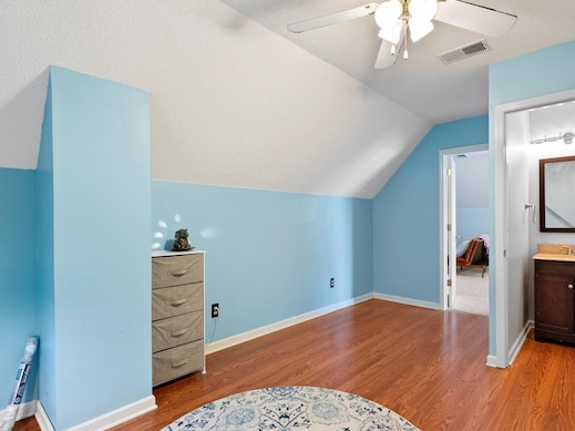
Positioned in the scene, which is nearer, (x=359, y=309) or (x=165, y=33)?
(x=165, y=33)

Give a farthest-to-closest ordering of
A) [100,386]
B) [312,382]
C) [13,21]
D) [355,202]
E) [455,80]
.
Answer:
[355,202]
[455,80]
[312,382]
[100,386]
[13,21]

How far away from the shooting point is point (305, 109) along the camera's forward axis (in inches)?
111

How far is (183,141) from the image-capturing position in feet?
8.29

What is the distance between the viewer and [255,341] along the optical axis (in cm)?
315

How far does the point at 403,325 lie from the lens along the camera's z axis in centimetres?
349

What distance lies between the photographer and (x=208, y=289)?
293 cm

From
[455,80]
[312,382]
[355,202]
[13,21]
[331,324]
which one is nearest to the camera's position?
[13,21]

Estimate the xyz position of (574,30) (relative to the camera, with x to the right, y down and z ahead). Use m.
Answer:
(1.95, -1.26, 2.06)

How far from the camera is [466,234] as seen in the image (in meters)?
7.40

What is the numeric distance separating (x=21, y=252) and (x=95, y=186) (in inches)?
27.3

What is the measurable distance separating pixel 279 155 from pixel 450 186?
2465 mm

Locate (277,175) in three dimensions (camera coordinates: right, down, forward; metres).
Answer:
(-0.09, -0.41, 3.34)

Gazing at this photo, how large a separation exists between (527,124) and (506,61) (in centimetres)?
118

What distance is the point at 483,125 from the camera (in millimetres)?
3727

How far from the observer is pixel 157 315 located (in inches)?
89.3

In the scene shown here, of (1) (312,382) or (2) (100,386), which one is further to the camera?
(1) (312,382)

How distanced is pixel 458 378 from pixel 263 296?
190 centimetres

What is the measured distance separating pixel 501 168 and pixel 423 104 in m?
1.30

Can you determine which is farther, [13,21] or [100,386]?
[100,386]

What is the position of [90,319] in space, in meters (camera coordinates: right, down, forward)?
(-1.08, 0.57, 1.85)

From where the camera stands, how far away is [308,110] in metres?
2.86

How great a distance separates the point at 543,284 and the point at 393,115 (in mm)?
2258
